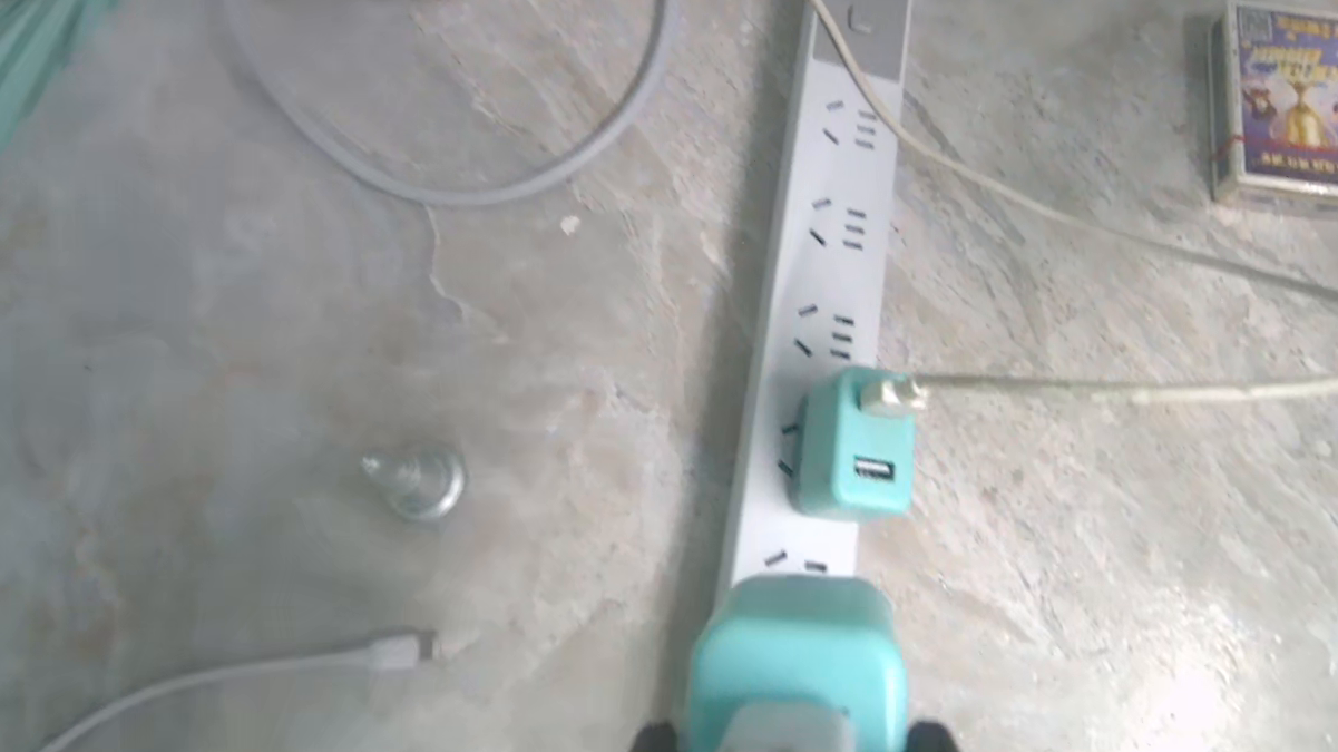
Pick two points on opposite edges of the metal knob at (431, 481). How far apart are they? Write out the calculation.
True size ≈ 3.3 cm
Edges: (379, 491), (466, 476)
Size in the image = √((466 − 379)² + (491 − 476)²) = 88 px
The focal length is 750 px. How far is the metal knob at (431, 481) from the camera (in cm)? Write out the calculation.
Depth = focal length × true size / size in the image = 750 × 3.3 / 88 = 28.1 cm
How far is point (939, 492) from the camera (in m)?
0.30
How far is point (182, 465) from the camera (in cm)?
29.5
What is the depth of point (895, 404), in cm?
21.5
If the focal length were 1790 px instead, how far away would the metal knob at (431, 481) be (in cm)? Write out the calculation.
Depth = focal length × true size / size in the image = 1790 × 3.3 / 88 = 67.1 cm
